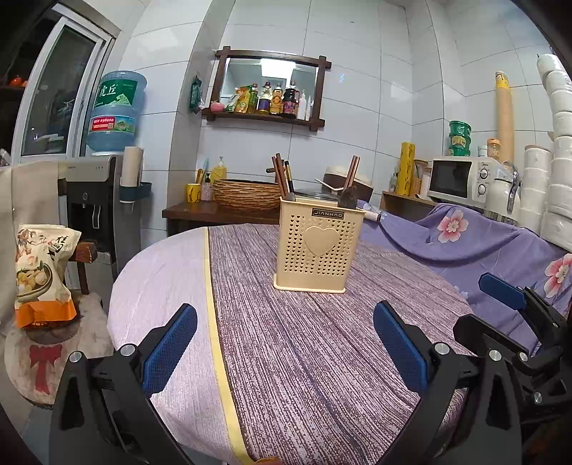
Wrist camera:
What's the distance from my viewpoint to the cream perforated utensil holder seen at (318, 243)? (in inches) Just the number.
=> 14.0
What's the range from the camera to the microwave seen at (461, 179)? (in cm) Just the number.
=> 78.8
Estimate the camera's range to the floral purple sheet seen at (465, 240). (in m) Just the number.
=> 0.647
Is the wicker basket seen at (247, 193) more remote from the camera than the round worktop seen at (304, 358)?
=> yes
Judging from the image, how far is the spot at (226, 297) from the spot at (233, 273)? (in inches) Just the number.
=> 3.5
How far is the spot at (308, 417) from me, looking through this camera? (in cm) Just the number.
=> 14.9
